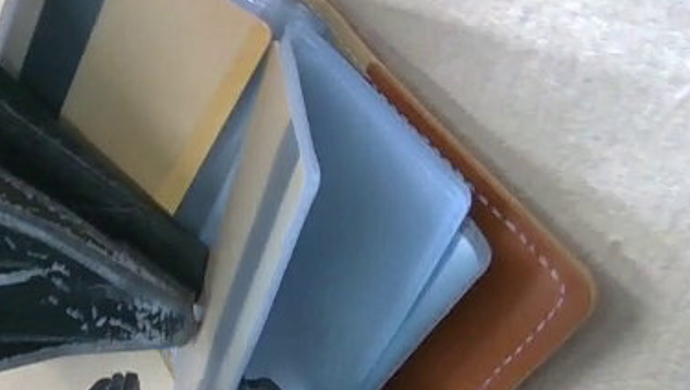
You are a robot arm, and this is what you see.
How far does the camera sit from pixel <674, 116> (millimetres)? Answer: 130 millimetres
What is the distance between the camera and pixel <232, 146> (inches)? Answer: 6.6 inches
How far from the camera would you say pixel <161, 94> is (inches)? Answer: 6.7 inches
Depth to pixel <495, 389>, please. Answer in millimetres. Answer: 140 millimetres
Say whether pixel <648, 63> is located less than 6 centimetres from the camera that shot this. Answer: no
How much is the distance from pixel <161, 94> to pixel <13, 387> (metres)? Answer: 0.155 metres
